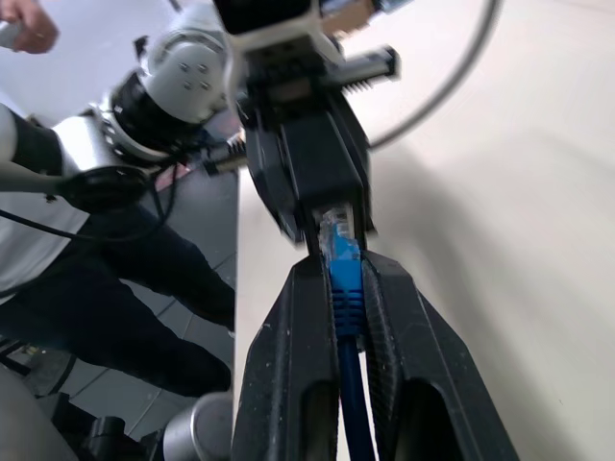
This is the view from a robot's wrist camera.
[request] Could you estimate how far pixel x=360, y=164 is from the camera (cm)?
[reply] 12.7 centimeters
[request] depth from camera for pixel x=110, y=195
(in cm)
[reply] 30.3 centimeters
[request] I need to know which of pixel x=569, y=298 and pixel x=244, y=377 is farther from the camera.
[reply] pixel x=569, y=298
